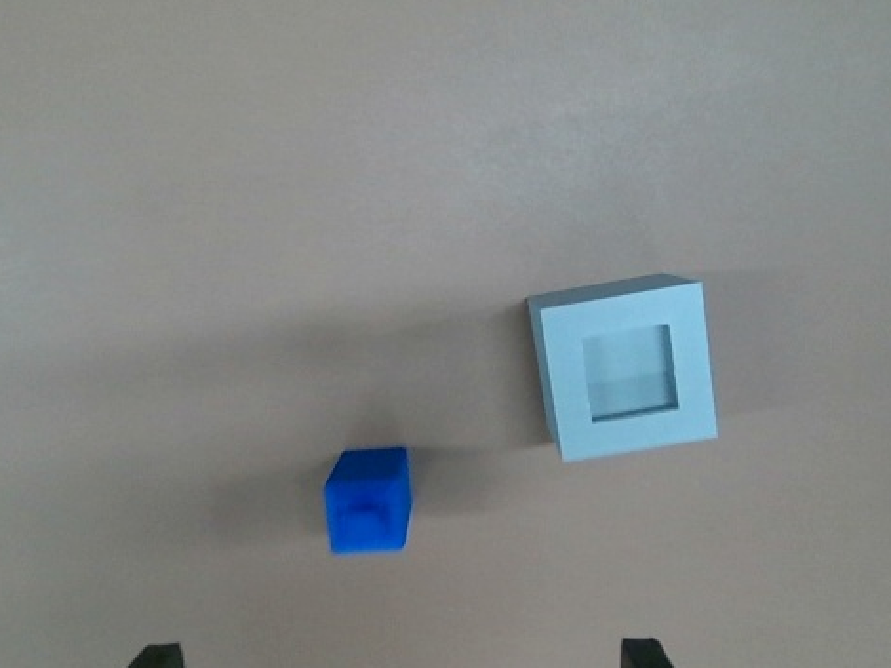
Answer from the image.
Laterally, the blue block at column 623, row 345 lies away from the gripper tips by 10.4 centimeters right.
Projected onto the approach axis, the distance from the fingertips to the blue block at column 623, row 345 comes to 27.4 centimeters.
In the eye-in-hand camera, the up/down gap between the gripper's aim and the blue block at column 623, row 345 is 4.1 centimeters up.
